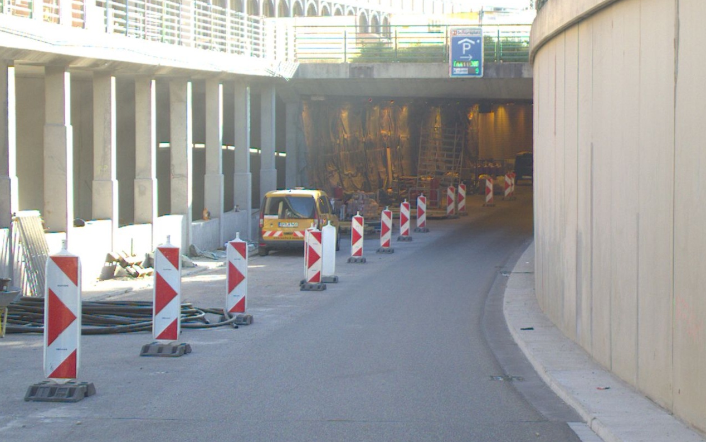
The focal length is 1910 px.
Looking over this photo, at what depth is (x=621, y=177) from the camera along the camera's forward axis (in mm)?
18442

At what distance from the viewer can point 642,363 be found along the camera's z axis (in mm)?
16585

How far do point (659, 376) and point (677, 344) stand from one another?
131cm

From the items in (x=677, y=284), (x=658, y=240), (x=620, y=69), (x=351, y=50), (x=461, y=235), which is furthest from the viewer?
(x=351, y=50)

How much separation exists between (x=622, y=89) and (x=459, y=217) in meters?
51.5

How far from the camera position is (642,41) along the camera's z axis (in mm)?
16724

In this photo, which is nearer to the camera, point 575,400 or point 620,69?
point 575,400

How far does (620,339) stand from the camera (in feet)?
60.4

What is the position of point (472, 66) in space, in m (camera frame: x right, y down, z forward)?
(3.86, -4.94, 61.49)

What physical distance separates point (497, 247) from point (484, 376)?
37079mm

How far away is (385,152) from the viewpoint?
78.3 m

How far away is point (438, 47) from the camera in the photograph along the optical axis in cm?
6547

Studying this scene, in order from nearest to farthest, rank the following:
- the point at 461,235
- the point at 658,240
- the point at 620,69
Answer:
the point at 658,240, the point at 620,69, the point at 461,235

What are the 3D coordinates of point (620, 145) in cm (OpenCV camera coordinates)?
(259, -72, 1854)

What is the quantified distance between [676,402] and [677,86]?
236cm

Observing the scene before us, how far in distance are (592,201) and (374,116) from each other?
54.3 m

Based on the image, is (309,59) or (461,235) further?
(309,59)

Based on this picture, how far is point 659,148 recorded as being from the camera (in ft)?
51.1

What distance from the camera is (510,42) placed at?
65107 mm

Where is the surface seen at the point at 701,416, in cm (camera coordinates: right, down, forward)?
(242, 134, 1327)

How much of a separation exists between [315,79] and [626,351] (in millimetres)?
45626

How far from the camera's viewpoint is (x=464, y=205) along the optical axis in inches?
2812

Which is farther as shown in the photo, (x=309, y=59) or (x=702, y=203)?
(x=309, y=59)
